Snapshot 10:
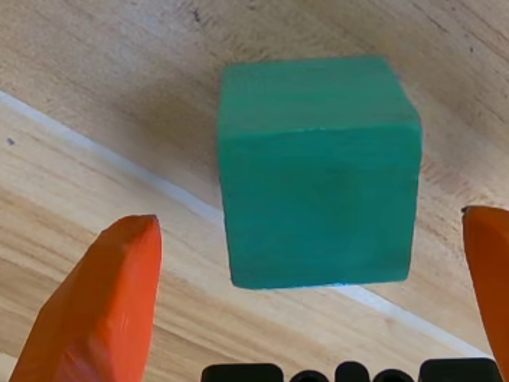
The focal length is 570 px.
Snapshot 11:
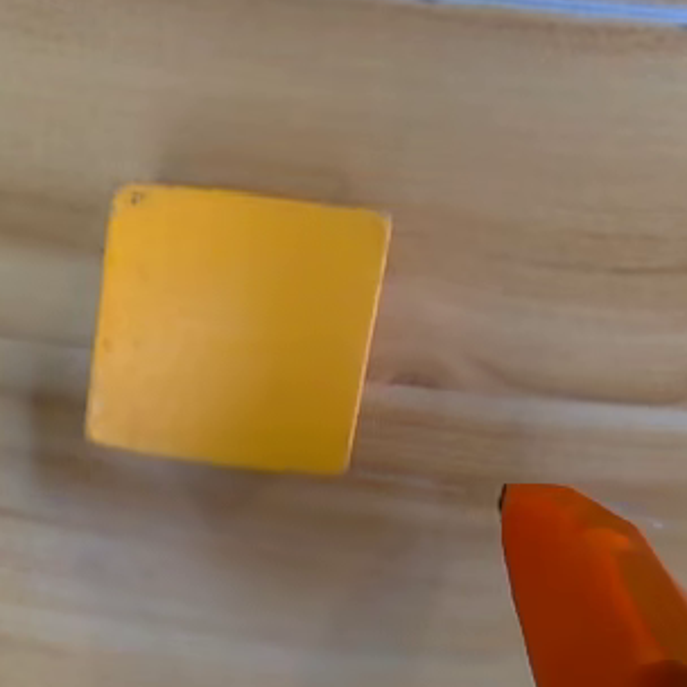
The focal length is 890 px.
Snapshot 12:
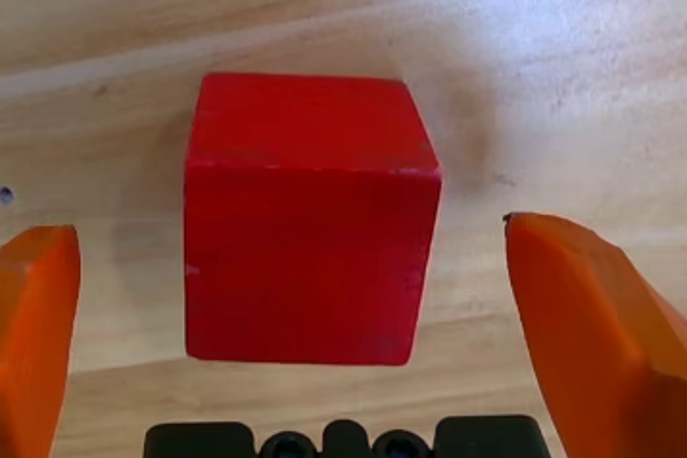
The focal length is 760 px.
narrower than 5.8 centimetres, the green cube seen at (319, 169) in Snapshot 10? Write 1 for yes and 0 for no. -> 1
